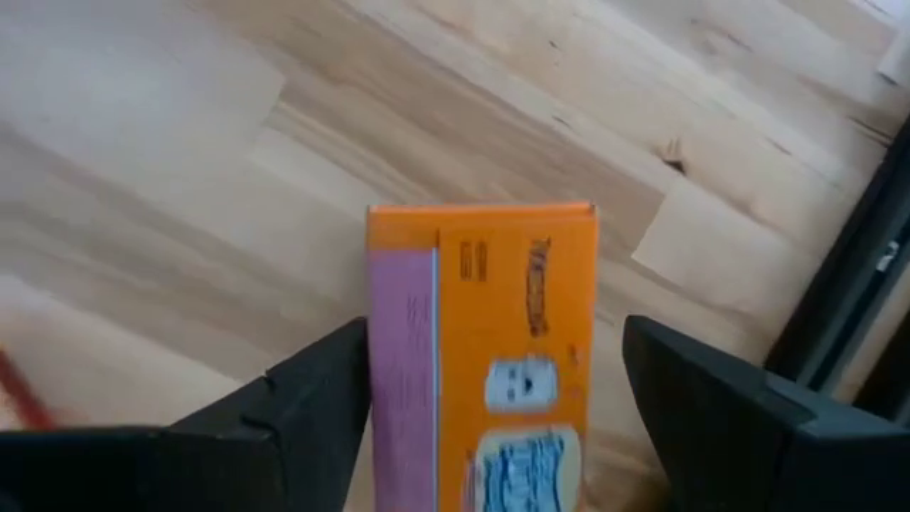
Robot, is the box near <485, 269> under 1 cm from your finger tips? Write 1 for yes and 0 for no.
0
